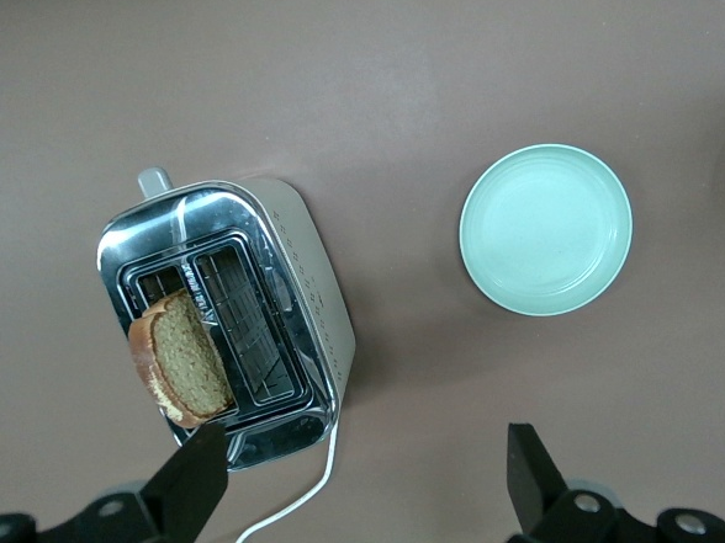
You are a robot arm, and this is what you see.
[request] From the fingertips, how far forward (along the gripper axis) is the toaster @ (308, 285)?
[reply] 26.8 cm.
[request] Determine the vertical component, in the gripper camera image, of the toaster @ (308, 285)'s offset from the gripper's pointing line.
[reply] Up 1.0 cm.
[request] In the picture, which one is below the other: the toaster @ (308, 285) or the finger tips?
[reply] The finger tips.
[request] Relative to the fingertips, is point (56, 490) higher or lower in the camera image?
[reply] Lower.
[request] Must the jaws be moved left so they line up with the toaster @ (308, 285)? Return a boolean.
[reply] True
